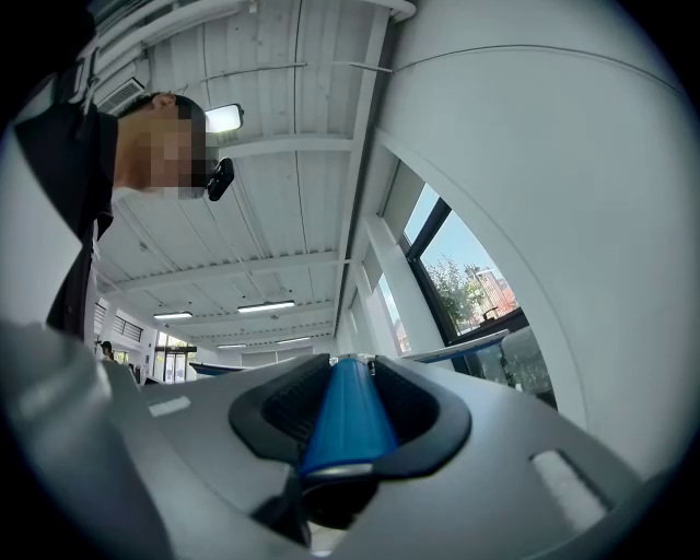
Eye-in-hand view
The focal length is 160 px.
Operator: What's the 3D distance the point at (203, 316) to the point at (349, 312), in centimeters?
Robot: Roughly 377.0 cm.
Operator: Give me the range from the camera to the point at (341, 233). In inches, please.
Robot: Roughly 84.6 in.
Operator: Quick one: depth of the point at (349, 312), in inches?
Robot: Roughly 155.7 in.
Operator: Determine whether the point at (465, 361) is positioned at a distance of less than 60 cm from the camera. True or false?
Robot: False.
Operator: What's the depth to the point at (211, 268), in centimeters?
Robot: Roughly 219.9 cm.
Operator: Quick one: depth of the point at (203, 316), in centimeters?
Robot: Roughly 327.4 cm.
